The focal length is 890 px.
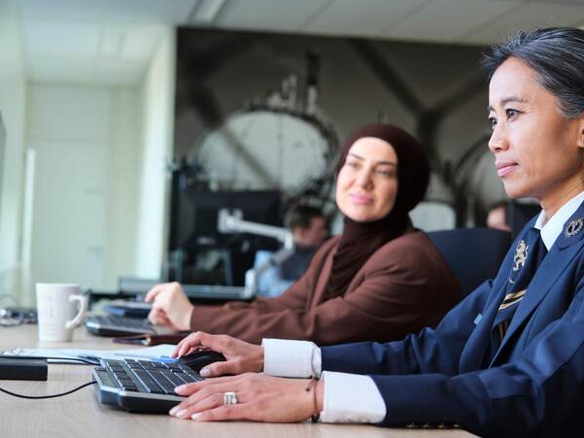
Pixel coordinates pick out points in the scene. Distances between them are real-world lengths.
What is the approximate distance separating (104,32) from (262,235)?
2.07 m

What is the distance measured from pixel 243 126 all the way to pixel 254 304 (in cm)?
445

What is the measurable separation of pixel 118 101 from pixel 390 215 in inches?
310

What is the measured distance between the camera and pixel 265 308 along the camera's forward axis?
246cm

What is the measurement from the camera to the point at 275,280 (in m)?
4.86

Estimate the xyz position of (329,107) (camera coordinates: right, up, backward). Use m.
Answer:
(0.29, 0.86, -6.91)

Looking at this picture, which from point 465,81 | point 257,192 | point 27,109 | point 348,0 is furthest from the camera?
point 27,109

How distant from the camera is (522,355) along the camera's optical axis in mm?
1106

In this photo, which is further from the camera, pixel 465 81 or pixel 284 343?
pixel 465 81

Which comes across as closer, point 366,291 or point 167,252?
point 366,291

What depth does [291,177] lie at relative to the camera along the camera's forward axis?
271 inches

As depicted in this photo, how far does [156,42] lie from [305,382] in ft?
21.6

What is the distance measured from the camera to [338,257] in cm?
229

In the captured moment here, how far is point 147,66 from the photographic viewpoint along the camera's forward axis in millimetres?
8428

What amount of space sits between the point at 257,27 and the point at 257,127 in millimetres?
752

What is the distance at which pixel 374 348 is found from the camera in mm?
1520

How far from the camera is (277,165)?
22.6 ft

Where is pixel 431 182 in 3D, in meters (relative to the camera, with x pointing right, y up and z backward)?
(1.09, 0.29, -7.00)

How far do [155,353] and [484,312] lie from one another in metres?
0.58

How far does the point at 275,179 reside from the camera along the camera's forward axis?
6875mm

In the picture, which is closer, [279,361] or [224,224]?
[279,361]

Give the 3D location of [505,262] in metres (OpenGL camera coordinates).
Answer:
(0.33, -0.07, -1.41)

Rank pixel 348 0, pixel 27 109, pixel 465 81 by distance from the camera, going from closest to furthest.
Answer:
pixel 348 0 < pixel 465 81 < pixel 27 109
